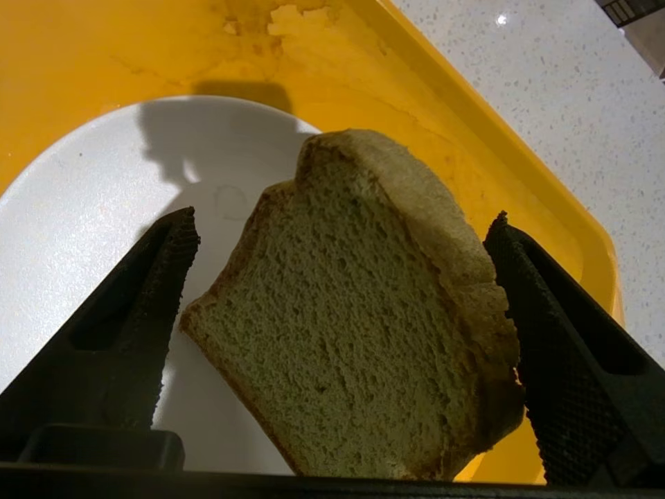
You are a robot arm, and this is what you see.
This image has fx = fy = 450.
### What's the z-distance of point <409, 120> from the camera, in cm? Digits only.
26

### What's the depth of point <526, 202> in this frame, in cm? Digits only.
29

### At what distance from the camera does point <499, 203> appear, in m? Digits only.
0.28

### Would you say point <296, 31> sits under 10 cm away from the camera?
no

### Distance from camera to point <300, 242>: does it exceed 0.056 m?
yes

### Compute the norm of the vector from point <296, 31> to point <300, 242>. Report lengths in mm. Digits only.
157

